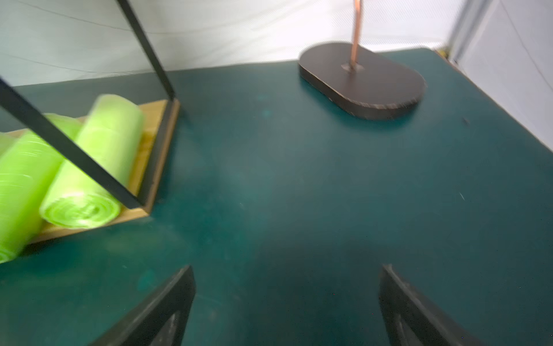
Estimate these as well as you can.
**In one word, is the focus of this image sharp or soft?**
Soft

**Which of these is closer to the viewer: the green rolls at [112, 138] or the surface at [274, 89]?**
The nearer one is the green rolls at [112, 138].

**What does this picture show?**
A dark green surface with bright lime-green rolls on a wooden base with a black frame at the left, a dark oval base holding a copper-coloured rod at the back, and two dark gripper tips at the bottom edge.

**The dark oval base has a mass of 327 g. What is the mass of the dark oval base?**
The dark oval base has a mass of 327 g.

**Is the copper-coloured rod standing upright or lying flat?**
Standing upright

**What's the range from the camera to the surface at [69, 53]?**
I'd say 43.5 cm.

